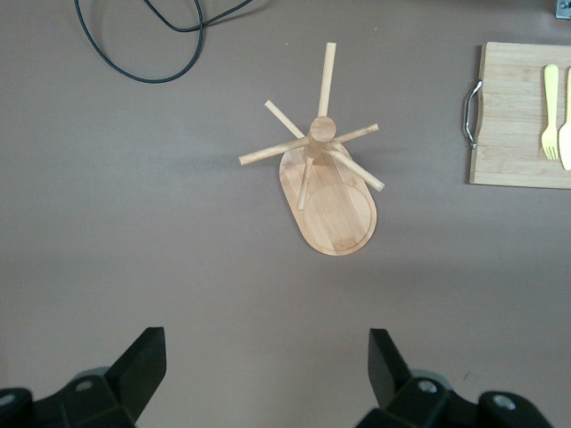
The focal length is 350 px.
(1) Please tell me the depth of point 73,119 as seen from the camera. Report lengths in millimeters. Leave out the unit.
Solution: 603
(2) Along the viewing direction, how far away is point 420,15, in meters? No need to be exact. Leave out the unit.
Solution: 0.59
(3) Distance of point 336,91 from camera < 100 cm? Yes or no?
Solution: yes
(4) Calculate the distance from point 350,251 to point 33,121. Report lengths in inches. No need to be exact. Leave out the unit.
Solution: 24
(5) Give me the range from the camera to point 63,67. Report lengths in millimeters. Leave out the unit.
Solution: 596
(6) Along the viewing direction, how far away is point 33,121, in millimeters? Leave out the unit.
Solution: 604
